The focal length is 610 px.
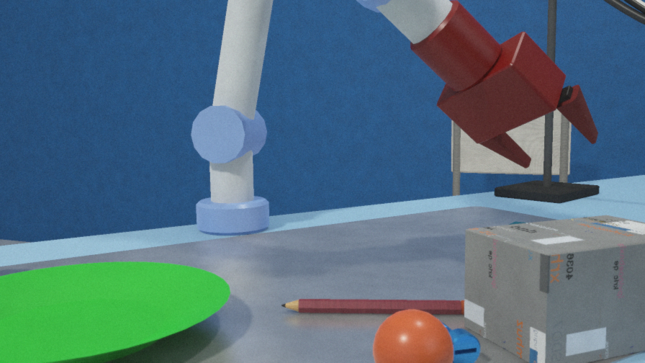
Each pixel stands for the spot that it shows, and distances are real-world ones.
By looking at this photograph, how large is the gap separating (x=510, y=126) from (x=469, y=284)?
257 millimetres

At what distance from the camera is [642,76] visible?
2.537 meters

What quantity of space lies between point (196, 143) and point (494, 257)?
1.387ft

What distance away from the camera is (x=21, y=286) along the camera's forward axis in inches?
17.47

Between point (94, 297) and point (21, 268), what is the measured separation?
0.497 feet

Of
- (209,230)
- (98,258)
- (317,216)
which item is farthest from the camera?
(317,216)

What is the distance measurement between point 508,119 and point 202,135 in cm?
33.1

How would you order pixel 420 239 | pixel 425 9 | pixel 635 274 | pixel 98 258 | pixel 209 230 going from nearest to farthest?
pixel 635 274 < pixel 425 9 < pixel 98 258 < pixel 420 239 < pixel 209 230

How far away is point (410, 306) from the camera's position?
0.411m

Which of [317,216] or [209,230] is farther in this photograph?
[317,216]

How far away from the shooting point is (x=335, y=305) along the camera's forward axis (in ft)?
1.363

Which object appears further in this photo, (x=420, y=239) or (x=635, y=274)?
(x=420, y=239)

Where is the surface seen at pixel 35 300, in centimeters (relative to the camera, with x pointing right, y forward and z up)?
(-20.5, 43.4, -8.5)

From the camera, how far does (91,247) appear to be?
0.640 m

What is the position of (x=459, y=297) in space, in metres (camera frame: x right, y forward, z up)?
(0.101, 0.449, -0.086)

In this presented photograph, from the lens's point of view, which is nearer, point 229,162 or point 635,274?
point 635,274

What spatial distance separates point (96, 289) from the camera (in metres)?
0.455

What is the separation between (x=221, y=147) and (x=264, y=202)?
0.084 metres

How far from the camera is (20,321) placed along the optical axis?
1.312ft

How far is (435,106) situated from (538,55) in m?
2.360

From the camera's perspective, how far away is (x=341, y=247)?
2.029ft

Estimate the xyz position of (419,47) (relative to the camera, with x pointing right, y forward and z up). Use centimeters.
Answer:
(8.9, 55.8, 12.3)

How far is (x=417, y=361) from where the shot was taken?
283mm
